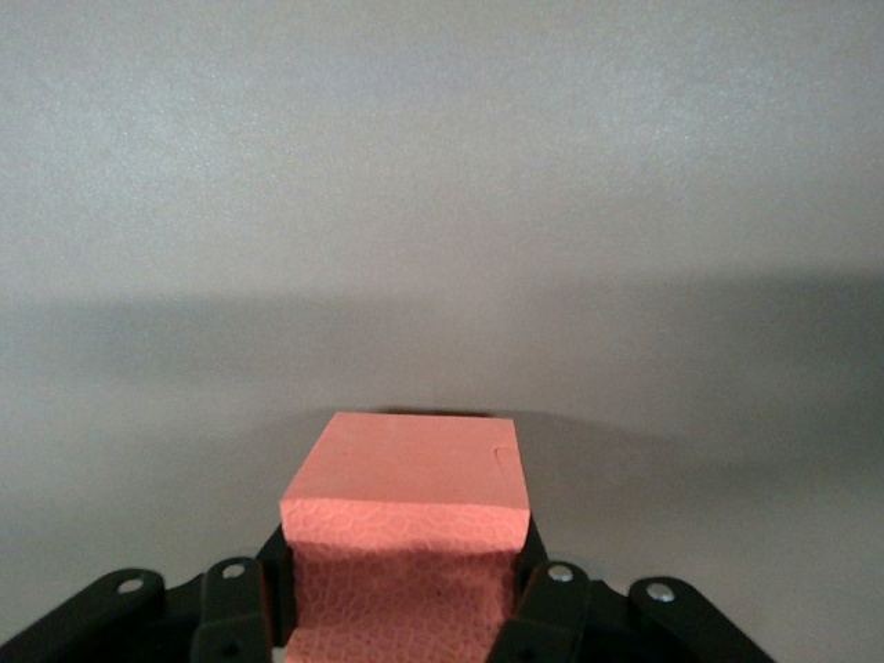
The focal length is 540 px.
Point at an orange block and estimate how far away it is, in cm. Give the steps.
Location: (406, 511)
Edge pixels: (286, 537), (524, 537)
Apparent span = 524 - 286 = 238 px
True span ≈ 5.8 cm
Distance from the camera = focal length * true span / apparent span = 540 * 5.8 / 238 = 13.2 cm
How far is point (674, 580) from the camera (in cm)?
10.8
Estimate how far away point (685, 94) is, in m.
0.167
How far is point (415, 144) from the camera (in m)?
0.175
